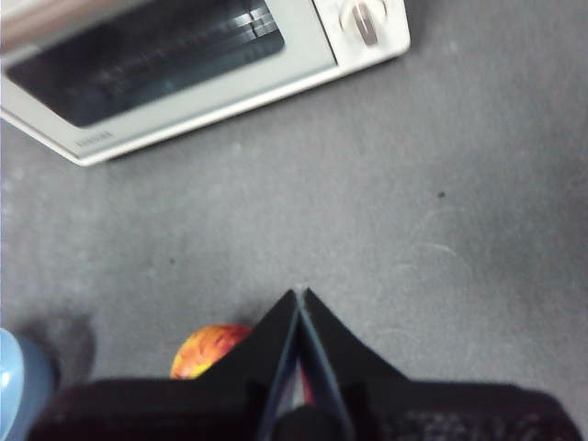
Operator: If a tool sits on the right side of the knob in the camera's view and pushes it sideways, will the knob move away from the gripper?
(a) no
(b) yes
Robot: a
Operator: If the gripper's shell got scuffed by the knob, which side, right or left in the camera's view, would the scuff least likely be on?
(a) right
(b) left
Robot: b
